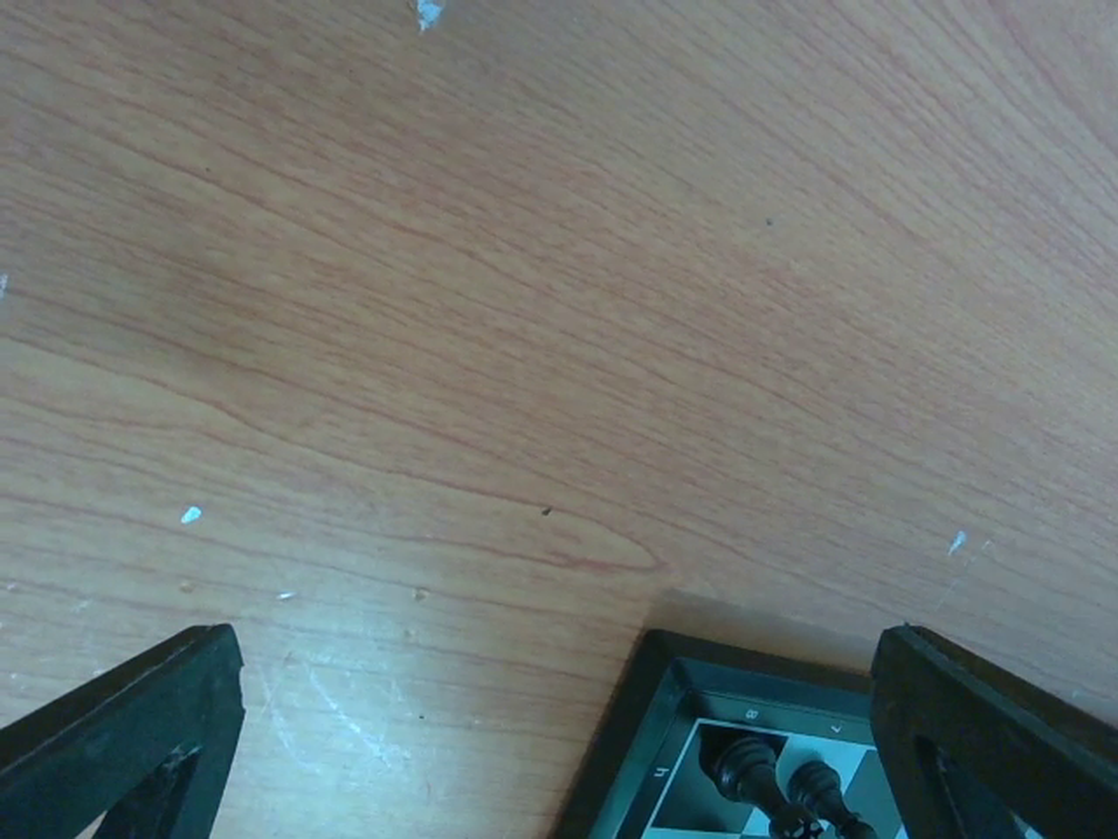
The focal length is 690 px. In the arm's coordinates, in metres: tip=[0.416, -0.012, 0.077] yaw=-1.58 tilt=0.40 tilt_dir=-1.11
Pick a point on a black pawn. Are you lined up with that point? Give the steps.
Black pawn: pixel (813, 785)
Going straight down, the gripper lands at: (457, 510)
Offset right in the picture ≈ 0.091 m
Offset up in the picture ≈ -0.087 m
Picture right, in the arm's axes = (cos(yaw), sin(yaw)) = (cos(-1.58), sin(-1.58)) = (-0.009, -1.000)
Picture up, in the arm's axes = (-sin(yaw), cos(yaw)) = (1.000, -0.009)
Move = offset right × picture right + offset up × picture up = 0.091 × (-0.009, -1.000) + (-0.087) × (1.000, -0.009) = (-0.088, -0.090) m
Goal = tip + move = (0.416, -0.012) + (-0.088, -0.090) = (0.328, -0.102) m
Distance to move = √((-0.088)² + (-0.090)²) = 0.126 m
Lined up (within 0.02 m)? 0.126 ≥ 0.02, so no
